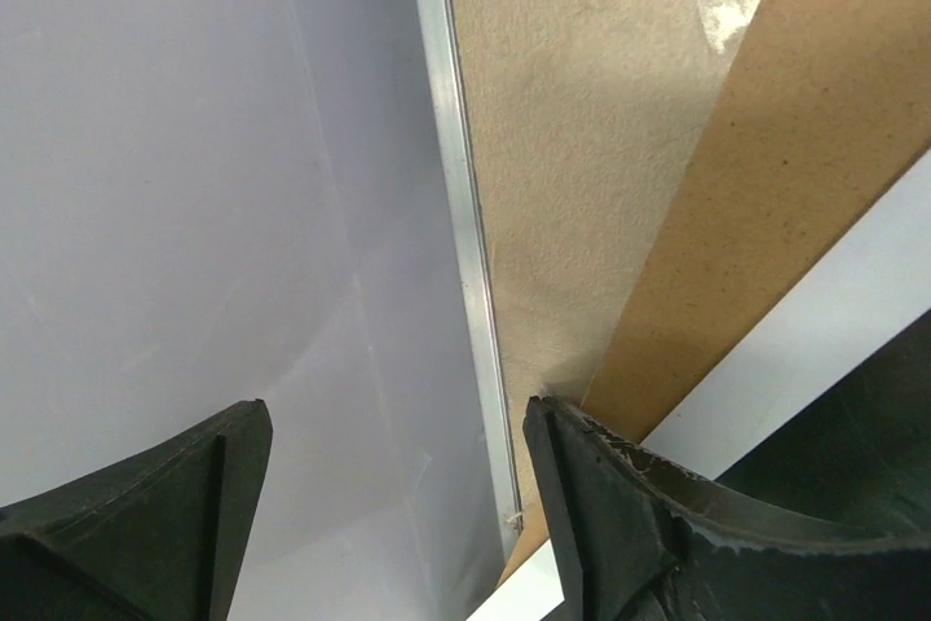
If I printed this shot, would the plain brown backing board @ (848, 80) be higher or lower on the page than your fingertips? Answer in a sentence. The plain brown backing board @ (848, 80) is higher in the shot.
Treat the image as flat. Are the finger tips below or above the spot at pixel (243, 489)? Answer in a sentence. The finger tips appear above the spot at pixel (243, 489) in the image.
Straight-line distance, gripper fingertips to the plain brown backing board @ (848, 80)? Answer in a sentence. The distance separating the plain brown backing board @ (848, 80) from the fingertips is 114 mm.
